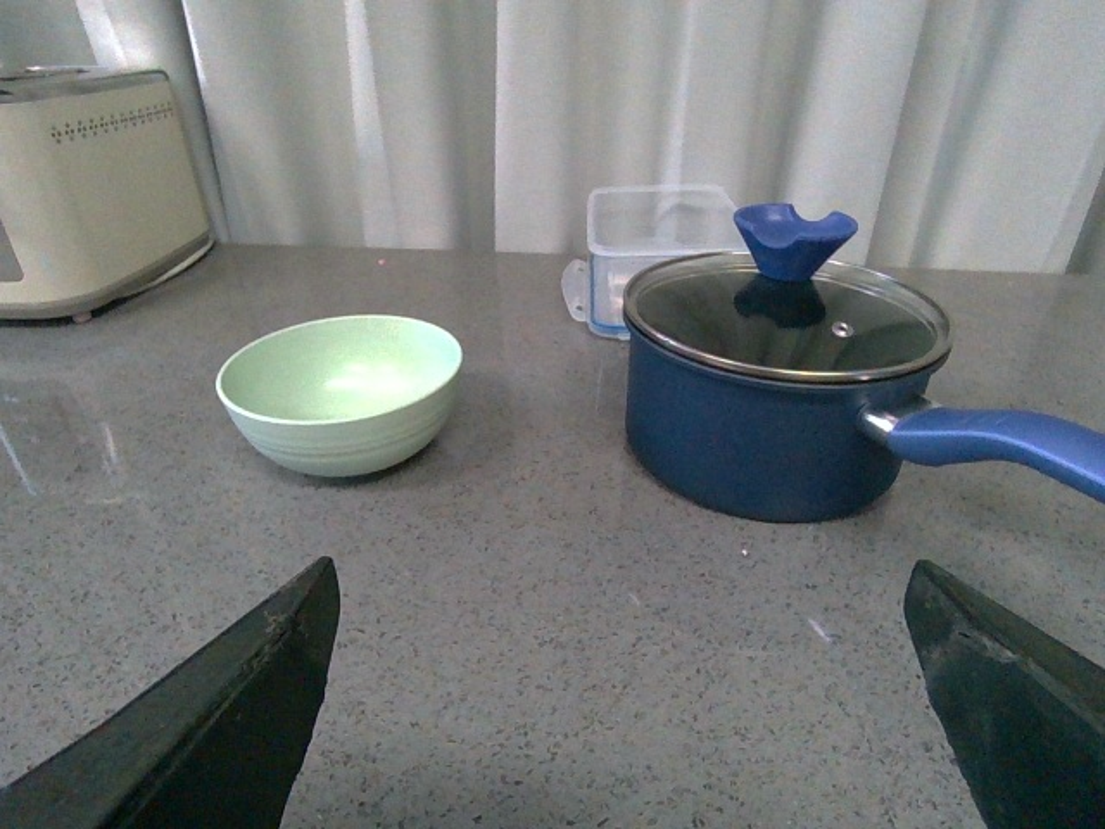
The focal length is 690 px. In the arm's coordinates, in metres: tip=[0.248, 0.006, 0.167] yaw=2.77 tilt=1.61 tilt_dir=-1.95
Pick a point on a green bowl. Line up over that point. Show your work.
Green bowl: pixel (342, 396)
Going straight down, the gripper lands: below the picture
Offset right in the picture ~ -0.146 m
Offset up in the picture ~ 0.321 m
Picture right, in the arm's axes = (cos(yaw), sin(yaw)) = (cos(2.77), sin(2.77)) = (-0.932, 0.363)
Picture up, in the arm's axes = (-sin(yaw), cos(yaw)) = (-0.363, -0.932)
Move = offset right * picture right + offset up * picture up = -0.146 * (-0.932, 0.363) + 0.321 * (-0.363, -0.932) = (0.020, -0.352) m
New position = tip + move = (0.248, 0.006) + (0.020, -0.352) = (0.268, -0.346) m
Length of the move = sqrt(0.020**2 + (-0.352)**2) = 0.353 m
Lined up before moving (within 0.02 m)? 0.353 >= 0.02, so no
